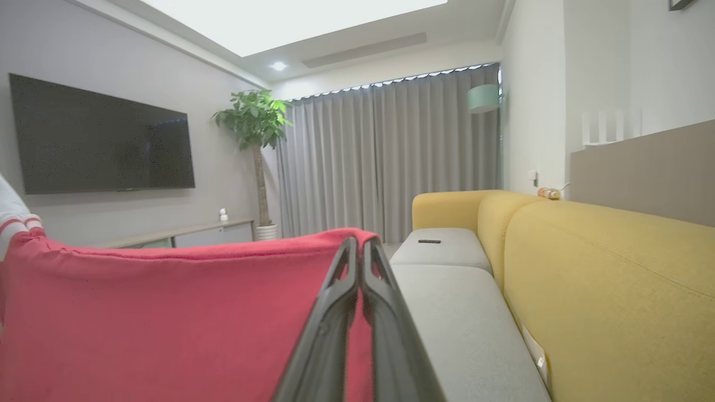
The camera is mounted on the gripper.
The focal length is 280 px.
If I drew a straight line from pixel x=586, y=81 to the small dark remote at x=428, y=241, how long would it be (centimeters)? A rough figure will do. 118 cm.
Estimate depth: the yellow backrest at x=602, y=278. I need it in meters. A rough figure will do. 0.45 m.
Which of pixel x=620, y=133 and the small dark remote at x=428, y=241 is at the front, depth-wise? Pixel x=620, y=133.
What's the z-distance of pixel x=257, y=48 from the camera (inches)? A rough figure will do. 114 in.
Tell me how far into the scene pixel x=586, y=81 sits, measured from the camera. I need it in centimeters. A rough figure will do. 128 cm.
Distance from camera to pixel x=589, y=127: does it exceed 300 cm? Nope.
